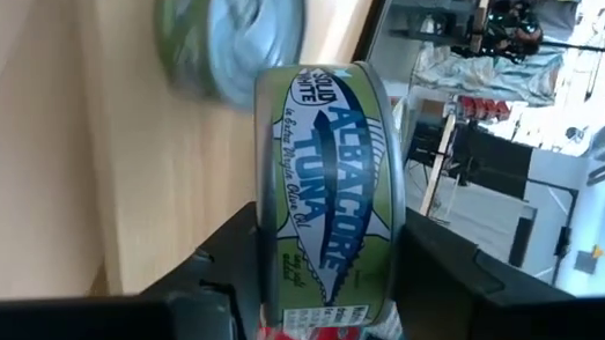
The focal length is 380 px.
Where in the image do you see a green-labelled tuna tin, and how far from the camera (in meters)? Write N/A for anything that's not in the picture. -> (323,179), 0.09 m
